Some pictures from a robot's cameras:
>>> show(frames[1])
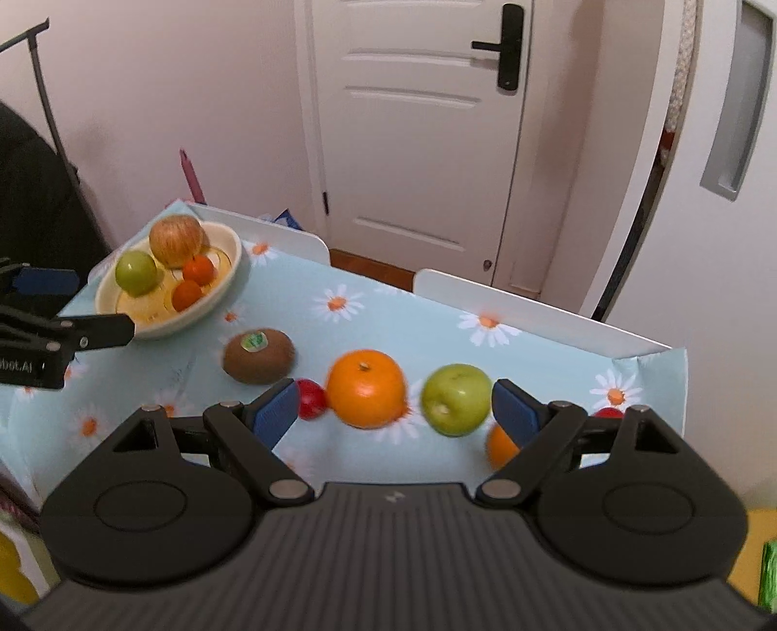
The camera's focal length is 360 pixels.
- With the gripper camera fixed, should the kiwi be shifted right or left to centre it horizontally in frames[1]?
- right
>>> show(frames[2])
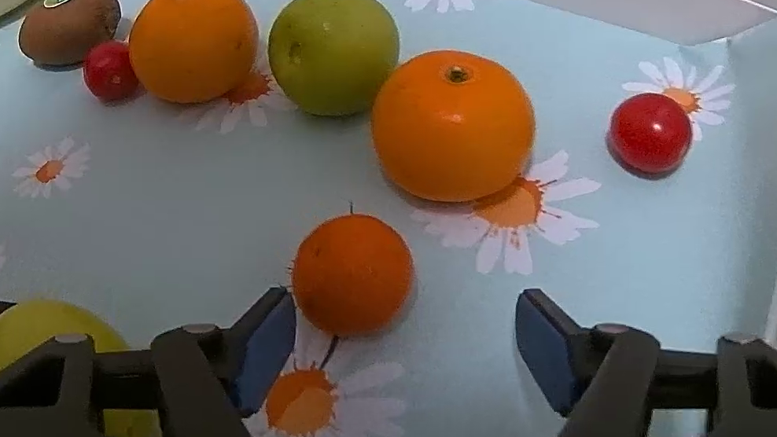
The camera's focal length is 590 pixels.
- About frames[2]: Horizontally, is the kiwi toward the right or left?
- left
